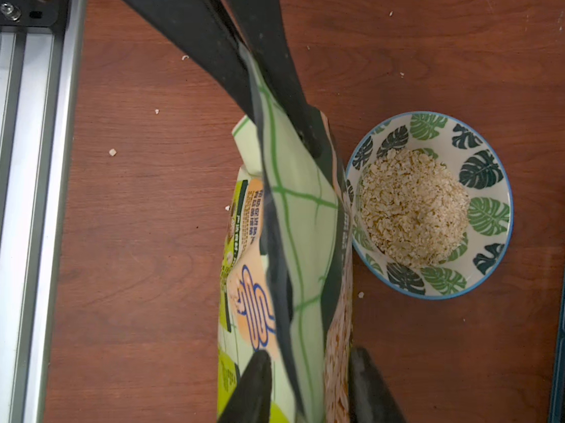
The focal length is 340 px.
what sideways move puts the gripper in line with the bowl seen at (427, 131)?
Right: 8.5 cm.
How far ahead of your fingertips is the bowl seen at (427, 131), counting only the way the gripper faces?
Around 18.8 cm.
